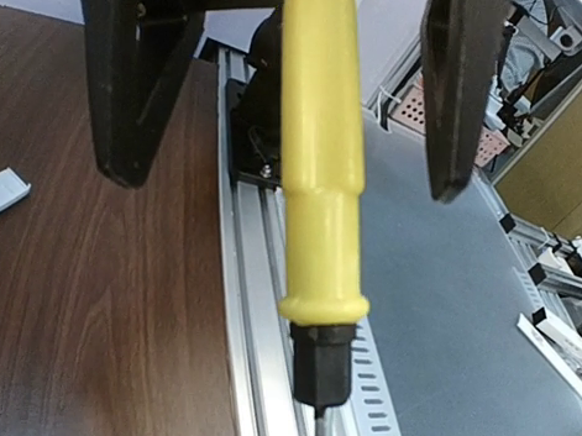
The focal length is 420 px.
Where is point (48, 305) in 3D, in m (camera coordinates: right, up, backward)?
(-0.152, -0.052, -0.226)

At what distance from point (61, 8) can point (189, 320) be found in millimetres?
481

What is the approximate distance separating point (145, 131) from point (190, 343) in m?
0.196

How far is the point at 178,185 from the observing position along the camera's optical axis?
35.6 cm

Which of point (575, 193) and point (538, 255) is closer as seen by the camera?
point (538, 255)

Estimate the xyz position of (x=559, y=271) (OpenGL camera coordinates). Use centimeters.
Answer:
(45.4, -8.5, -60.0)

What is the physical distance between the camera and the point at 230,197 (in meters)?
0.379

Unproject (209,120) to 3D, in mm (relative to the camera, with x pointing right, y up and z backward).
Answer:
(-91, 109, -451)

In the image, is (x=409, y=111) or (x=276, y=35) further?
(x=409, y=111)

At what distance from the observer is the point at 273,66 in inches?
15.08

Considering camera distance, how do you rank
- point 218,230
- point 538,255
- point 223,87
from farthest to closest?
point 538,255
point 223,87
point 218,230

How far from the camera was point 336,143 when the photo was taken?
0.079 m

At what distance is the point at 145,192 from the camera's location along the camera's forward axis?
33.2 centimetres

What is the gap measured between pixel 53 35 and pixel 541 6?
29.47 inches

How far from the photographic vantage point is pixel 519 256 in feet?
2.009

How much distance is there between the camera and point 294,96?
0.267 ft

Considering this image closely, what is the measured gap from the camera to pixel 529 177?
2496 millimetres

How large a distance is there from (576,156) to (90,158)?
276.6 centimetres

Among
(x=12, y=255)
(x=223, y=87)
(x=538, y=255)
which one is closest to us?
(x=12, y=255)

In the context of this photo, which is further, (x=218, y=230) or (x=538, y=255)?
(x=538, y=255)

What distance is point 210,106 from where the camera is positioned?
0.473 m

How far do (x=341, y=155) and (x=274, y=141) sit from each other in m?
0.387

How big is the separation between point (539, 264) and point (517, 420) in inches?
12.29
